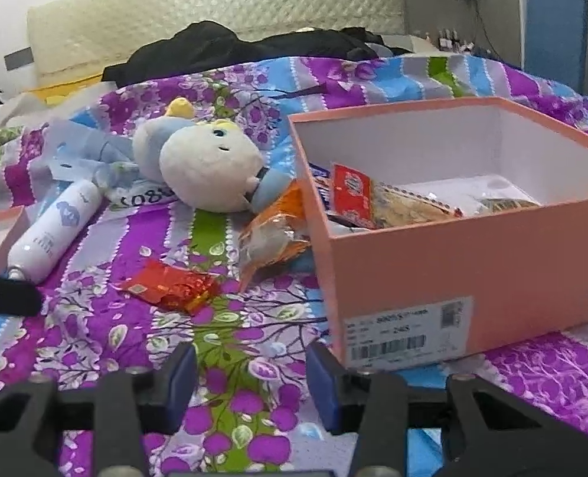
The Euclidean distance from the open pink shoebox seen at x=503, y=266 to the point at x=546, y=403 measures 102 millimeters.
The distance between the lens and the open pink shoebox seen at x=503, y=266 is 271 millimeters.
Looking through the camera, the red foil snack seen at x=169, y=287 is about 424 millimeters away.
